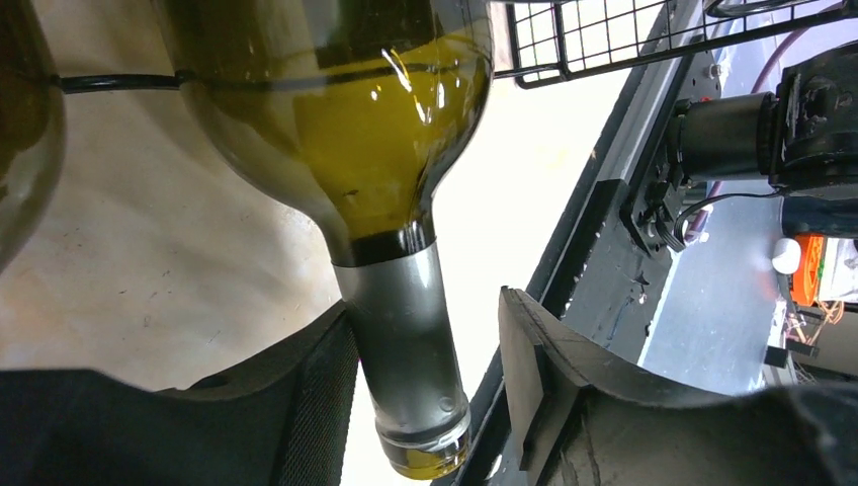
If each half of the frame held a separate inventory, which half's inventory, right or left, would contain the rack seen at <582, 37>?

Right

Which way should the rack seen at <582, 37> be pushed to move it toward the nearest side edge of the photo, left or right?

Right

